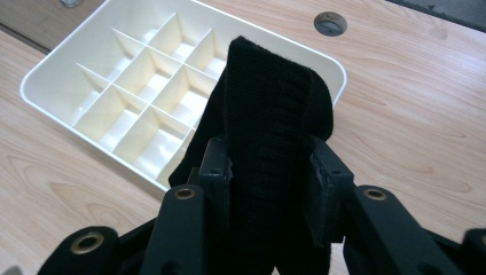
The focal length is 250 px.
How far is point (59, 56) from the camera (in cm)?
27.9
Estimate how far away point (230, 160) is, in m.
0.081
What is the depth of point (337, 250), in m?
0.257
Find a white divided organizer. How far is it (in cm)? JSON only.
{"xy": [122, 83], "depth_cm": 30.0}
